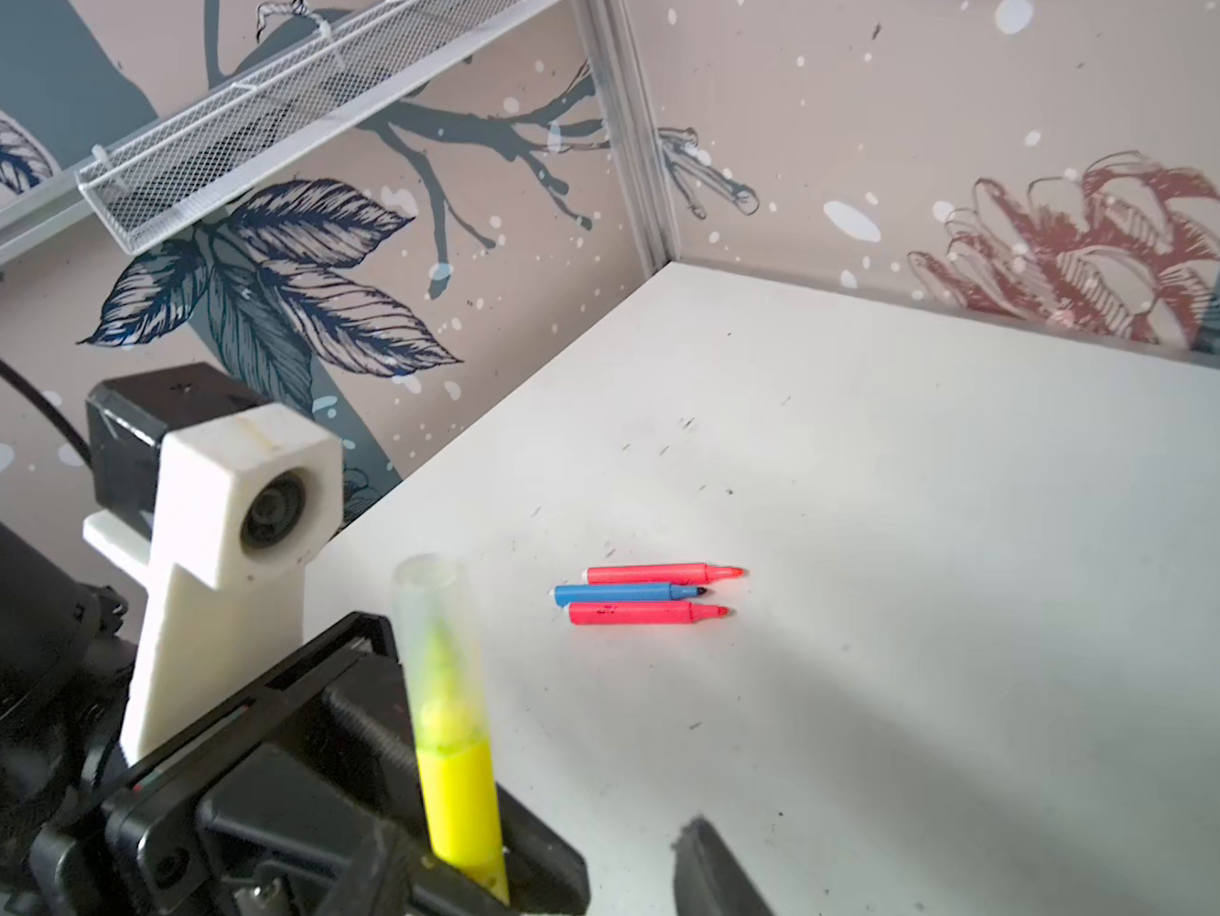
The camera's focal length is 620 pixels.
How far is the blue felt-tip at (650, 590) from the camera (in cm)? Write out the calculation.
True span ~ 11.4 cm
Opposite edges: (554, 596), (703, 588)
Apparent span = sqrt((703 - 554)**2 + (596 - 588)**2) = 149 px
Depth = focal length * true span / apparent span = 620 * 11.4 / 149 = 47.4 cm
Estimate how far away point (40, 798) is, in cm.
19.1
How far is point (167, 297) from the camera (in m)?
0.578
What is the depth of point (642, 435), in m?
0.601
